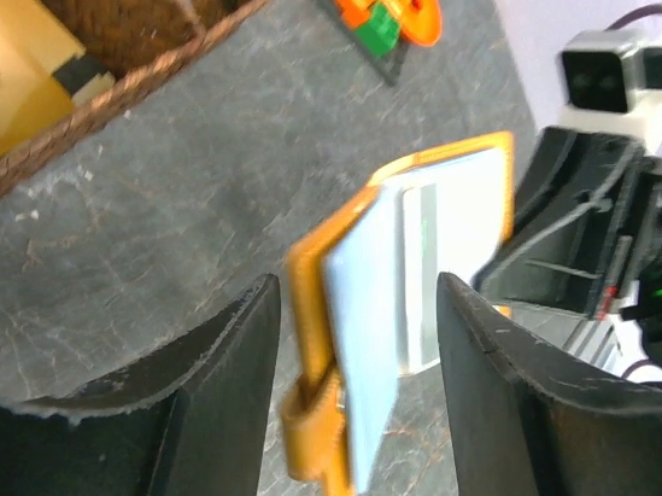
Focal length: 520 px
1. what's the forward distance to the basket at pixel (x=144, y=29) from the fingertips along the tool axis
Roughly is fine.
0.14 m
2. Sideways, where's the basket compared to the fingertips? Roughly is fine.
0.10 m to the left
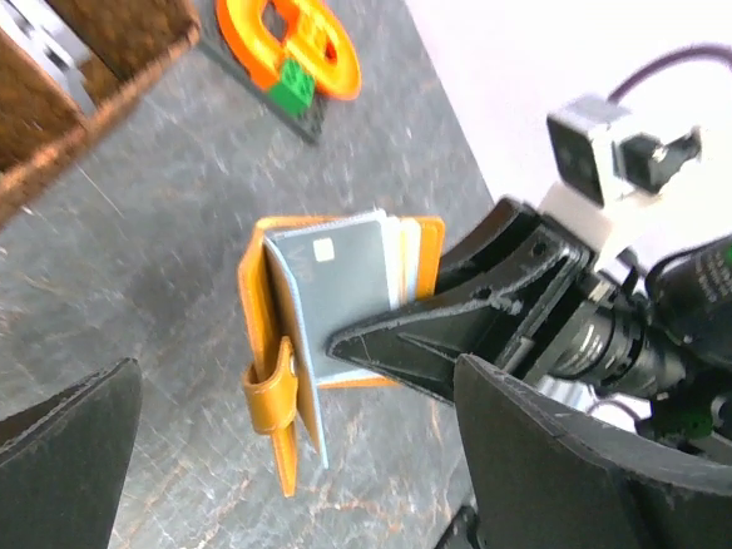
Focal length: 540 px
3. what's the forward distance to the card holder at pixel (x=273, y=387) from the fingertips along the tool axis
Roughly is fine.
0.02 m
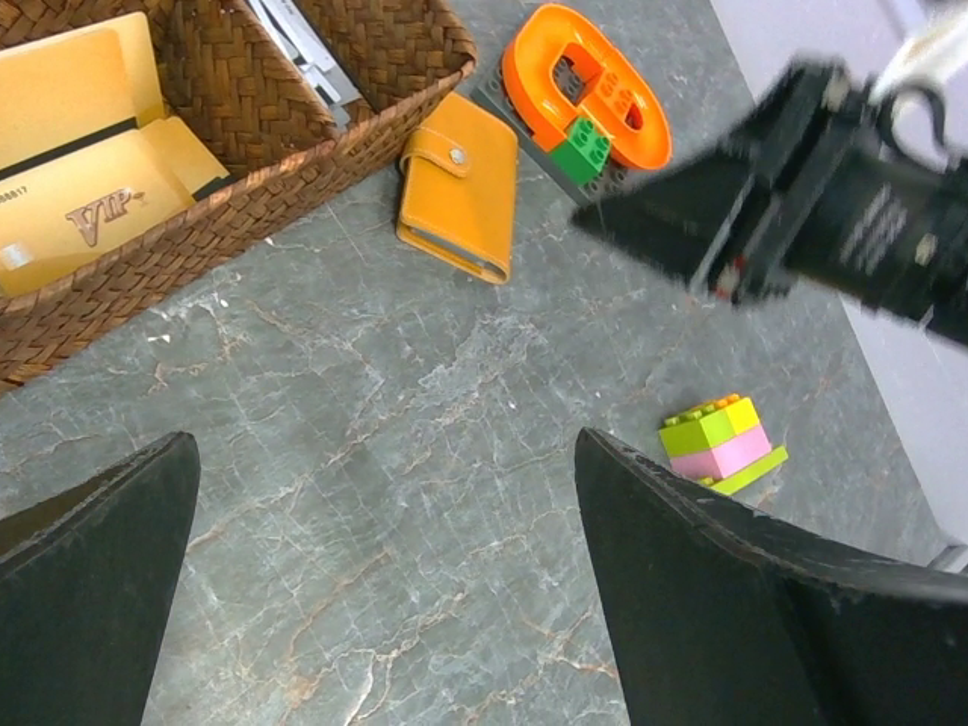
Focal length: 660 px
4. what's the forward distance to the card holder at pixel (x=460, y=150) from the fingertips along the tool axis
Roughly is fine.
0.25 m
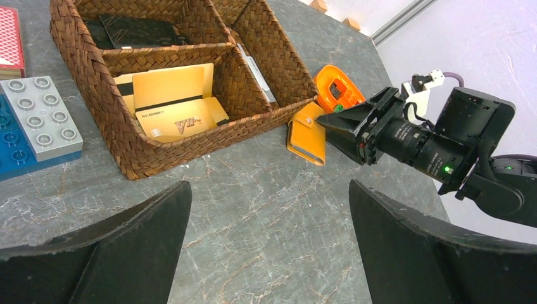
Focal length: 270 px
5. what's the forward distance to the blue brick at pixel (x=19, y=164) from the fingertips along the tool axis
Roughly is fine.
0.05 m
